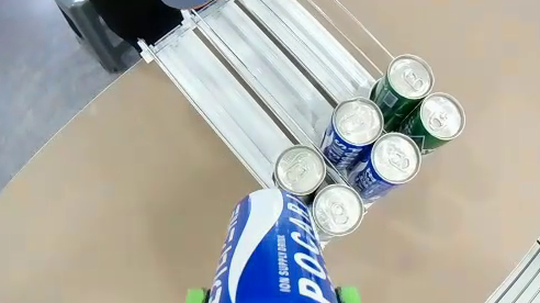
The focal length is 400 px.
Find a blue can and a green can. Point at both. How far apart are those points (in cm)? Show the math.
Blue can: at (391, 164), depth ≈ 37.6 cm
Green can: at (406, 85), depth ≈ 39.0 cm
Difference across the image ≈ 8.7 cm
Depth difference = 39.0 - 37.6 = 1.4 cm
Total distance = √(difference across the image² + depth difference²) = √(8.7² + 1.4²) = 8.8 cm
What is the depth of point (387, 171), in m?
0.375
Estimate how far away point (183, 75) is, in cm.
53.7
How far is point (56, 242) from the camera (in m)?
0.511
